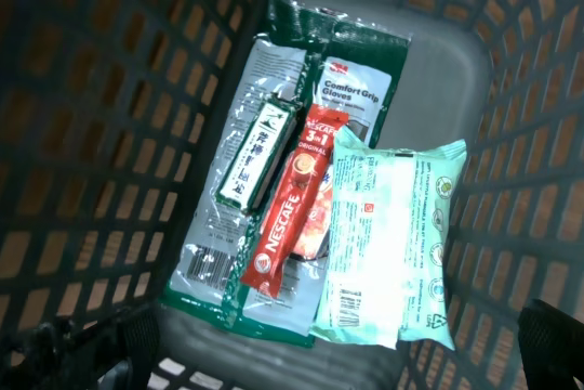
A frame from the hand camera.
Distance from the fingertips to the light green plastic packet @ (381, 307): 104 millimetres.
